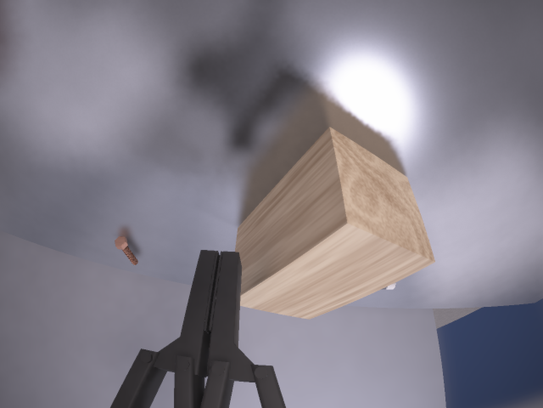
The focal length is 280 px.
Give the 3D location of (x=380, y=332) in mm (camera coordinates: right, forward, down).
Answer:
(297, 661, 350)

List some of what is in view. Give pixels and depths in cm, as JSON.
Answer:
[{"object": "block", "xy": [331, 233], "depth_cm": 8.9}, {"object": "bolt", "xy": [123, 246], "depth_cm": 19.2}]

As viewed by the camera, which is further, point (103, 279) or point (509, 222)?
point (103, 279)

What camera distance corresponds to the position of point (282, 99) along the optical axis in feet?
0.349

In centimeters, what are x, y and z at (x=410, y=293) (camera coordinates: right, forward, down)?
(15.5, 27.3, 10.0)

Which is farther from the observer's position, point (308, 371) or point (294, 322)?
point (294, 322)

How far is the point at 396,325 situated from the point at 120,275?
742 mm

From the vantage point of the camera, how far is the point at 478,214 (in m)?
0.160

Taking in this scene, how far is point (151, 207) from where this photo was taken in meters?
0.166

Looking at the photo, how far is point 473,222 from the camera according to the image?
16.7 cm

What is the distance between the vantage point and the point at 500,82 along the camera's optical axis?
8.6cm

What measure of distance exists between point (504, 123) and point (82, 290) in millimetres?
724

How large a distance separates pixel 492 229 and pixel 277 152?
0.611 ft

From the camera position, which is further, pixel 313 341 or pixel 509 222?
pixel 313 341

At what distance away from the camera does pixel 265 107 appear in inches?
4.33

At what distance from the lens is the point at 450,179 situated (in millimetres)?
136

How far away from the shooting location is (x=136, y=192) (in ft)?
0.507

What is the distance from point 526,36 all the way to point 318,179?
0.116 meters
